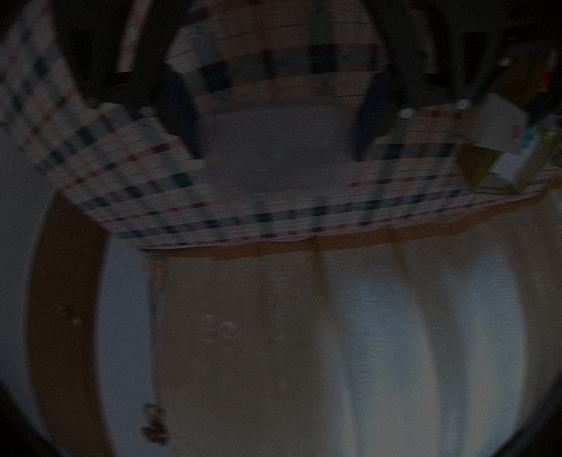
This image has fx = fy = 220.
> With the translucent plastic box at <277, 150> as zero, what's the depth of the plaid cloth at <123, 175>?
0.114 m
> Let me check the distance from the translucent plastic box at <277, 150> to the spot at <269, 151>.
0.004 m
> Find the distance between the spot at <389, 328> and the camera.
0.271 m
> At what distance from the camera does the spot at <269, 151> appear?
0.106 m
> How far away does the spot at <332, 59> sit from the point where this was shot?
0.130 m
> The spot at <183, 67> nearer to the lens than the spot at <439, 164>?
Yes
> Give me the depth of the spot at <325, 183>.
0.118 m
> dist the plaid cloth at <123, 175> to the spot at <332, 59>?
0.263 m
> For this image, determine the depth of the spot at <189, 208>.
0.294 m
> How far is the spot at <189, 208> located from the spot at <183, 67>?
0.205 m
